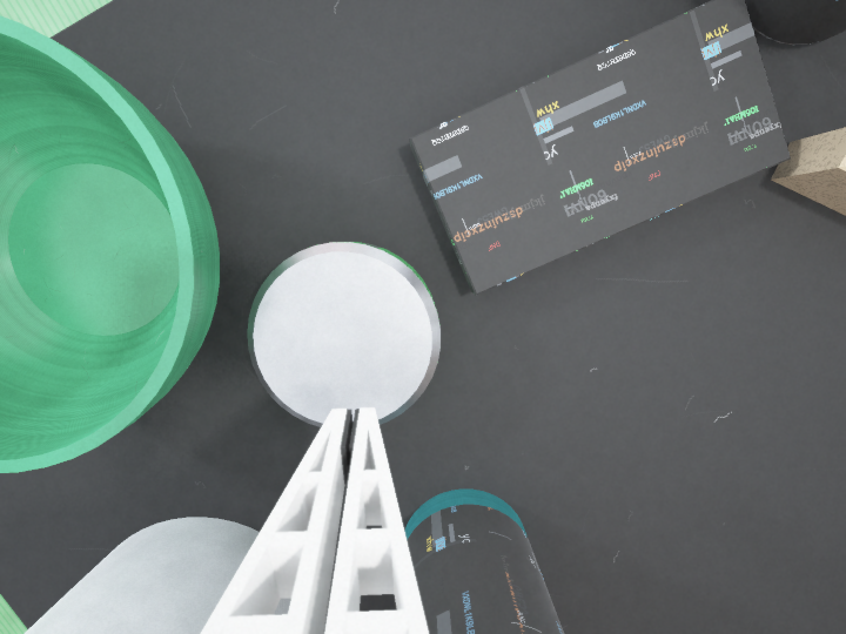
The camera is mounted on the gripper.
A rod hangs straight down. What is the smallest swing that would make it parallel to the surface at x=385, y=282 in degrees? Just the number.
90
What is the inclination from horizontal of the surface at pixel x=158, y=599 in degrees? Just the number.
88
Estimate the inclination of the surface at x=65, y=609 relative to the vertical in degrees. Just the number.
2
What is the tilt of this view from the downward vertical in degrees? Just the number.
9
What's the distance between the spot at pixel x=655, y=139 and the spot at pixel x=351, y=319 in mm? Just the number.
155
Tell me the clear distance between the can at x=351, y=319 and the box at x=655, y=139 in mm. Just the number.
19
